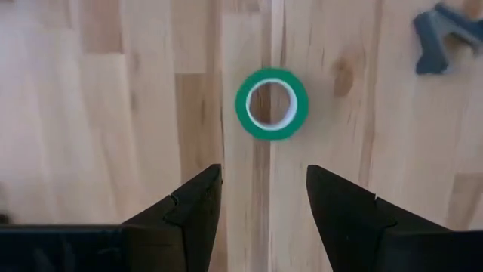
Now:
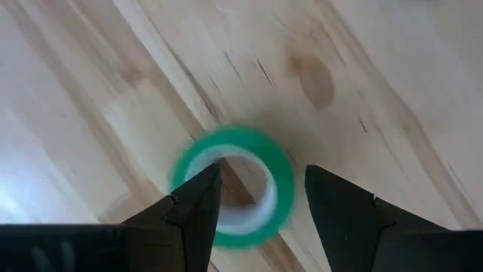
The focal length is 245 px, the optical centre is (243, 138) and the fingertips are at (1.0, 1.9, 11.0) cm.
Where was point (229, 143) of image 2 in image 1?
[280, 78]
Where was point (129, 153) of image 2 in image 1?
[220, 49]
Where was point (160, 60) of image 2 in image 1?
[274, 9]
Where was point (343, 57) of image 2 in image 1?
[365, 78]
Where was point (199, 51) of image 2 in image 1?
[298, 19]
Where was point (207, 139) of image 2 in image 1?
[269, 71]
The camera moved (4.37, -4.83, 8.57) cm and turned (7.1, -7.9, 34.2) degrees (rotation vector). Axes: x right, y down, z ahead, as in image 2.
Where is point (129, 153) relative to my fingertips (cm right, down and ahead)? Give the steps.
Same point in image 1: (220, 49)
Lens distortion: small
With the camera's turn undone = (220, 49) rotated by (-7.1, 7.9, -34.2) degrees = (217, 99)
Shift in x = 217 - 129 = 88 px
Pixels from centre = 217 - 243 = -26 px
Depth = (focal length * move right - pixels from centre * move ahead) / shift = (245 * 4.37 - (-26) * 8.57) / 88 = (1070.65 - (-222.82)) / 88 = 1293.47 / 88 = 14.7 cm
Right of the camera = (x - centre x) * depth / focal length = (129 - 243) * 14.7 / 245 = -6.8 cm
Down from the camera = (y - centre y) * depth / focal length = (153 - 138) * 14.7 / 245 = 0.9 cm
Offset = (right, down, depth) - fingertips = (-6.8, 0.9, 14.7) - (1.0, 1.9, 11.0) = (-7.8, -1.0, 3.7) cm
Between the fingers? no
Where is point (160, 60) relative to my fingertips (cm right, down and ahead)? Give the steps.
Same point in image 1: (274, 9)
Lens distortion: small
With the camera's turn undone = (274, 9) rotated by (-7.1, 7.9, -34.2) degrees = (238, 39)
Shift in x = 238 - 160 = 78 px
Pixels from centre = 238 - 243 = -5 px
Depth = (focal length * move right - pixels from centre * move ahead) / shift = (245 * 4.37 - (-5) * 8.57) / 78 = (1070.65 - (-42.85)) / 78 = 1113.5 / 78 = 14.3 cm
Right of the camera = (x - centre x) * depth / focal length = (160 - 243) * 14.3 / 245 = -4.8 cm
Down from the camera = (y - centre y) * depth / focal length = (60 - 138) * 14.3 / 245 = -4.6 cm
Offset = (right, down, depth) - fingertips = (-4.8, -4.6, 14.3) - (1.0, 1.9, 11.0) = (-5.8, -6.5, 3.3) cm
Between the fingers? no
